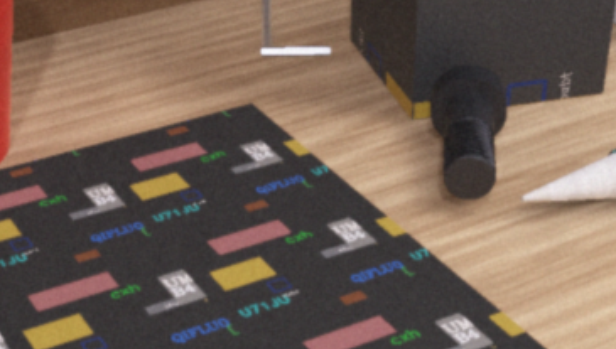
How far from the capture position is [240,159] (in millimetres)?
400

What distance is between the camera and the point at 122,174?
391 millimetres

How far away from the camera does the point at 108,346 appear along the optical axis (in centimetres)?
32.0

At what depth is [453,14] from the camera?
43.8cm

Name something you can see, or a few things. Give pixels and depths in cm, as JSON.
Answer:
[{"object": "hex key", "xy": [267, 34], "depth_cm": 50.8}, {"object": "bolt", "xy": [470, 127], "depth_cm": 40.9}]

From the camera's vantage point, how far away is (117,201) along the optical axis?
0.378 metres

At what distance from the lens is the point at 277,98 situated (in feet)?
1.539
